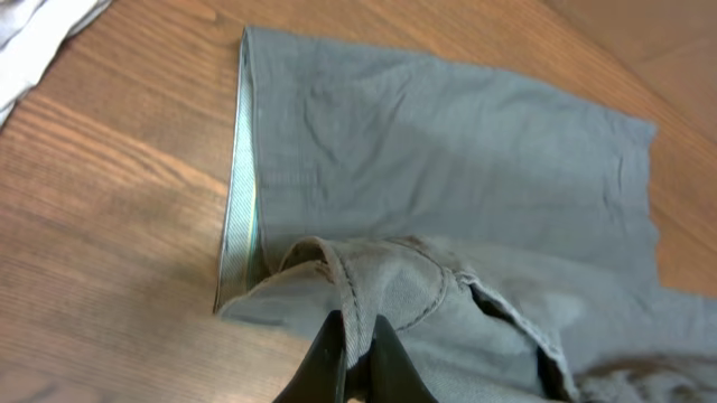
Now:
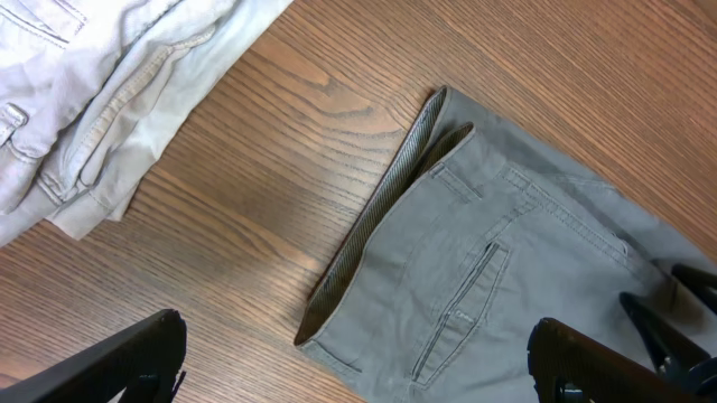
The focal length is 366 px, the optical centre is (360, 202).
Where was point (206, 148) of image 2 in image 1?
[94, 75]
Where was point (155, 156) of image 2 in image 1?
[32, 81]
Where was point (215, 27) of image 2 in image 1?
out of view
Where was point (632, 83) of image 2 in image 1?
[481, 24]
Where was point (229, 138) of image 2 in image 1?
[118, 66]
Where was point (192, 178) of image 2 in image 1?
[79, 105]
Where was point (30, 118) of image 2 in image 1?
out of view
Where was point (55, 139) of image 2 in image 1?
out of view
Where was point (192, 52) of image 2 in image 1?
out of view
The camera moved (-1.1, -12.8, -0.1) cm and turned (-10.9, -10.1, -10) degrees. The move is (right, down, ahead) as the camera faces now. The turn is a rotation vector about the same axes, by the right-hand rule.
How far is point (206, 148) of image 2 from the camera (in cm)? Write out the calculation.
Same point in image 1: (94, 75)
Lens distortion: small
With the camera's turn undone = (94, 75) rotated by (10.9, 10.1, 10) degrees = (193, -31)
Parallax in y = -31 - 148 = -179 px
Pixels from centre = -31 - 202 = -233 px
Depth = (focal length * move down - pixels from centre * move ahead) / parallax = (366 * (-12.8) - (-233) * (-0.1)) / (-179) = (-4684.8 - 23.3) / (-179) = -4708.1 / (-179) = 26.3 cm
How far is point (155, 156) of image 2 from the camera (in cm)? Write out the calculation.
Same point in image 1: (32, 81)
Lens distortion: small
With the camera's turn undone = (32, 81) rotated by (10.9, 10.1, 10) degrees = (139, -30)
Parallax in y = -30 - 156 = -186 px
Pixels from centre = -30 - 202 = -232 px
Depth = (focal length * move down - pixels from centre * move ahead) / parallax = (366 * (-12.8) - (-232) * (-0.1)) / (-186) = (-4684.8 - 23.2) / (-186) = -4708 / (-186) = 25.3 cm
